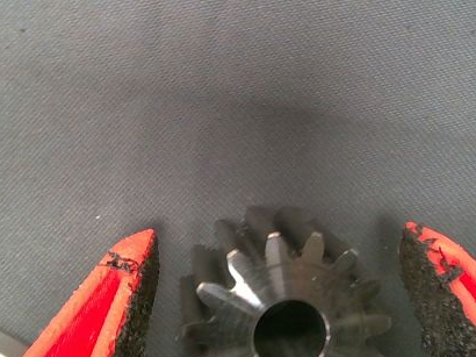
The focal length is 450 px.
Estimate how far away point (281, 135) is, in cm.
11.8
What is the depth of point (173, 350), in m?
0.112
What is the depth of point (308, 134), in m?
0.119
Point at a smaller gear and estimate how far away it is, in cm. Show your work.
Pixel: (283, 325)
Endpoints: (182, 308), (370, 308)
Size in the image = 370 - 182 = 188 px
True size: about 4.0 cm
Depth = focal length * true size / size in the image = 450 * 4.0 / 188 = 9.6 cm
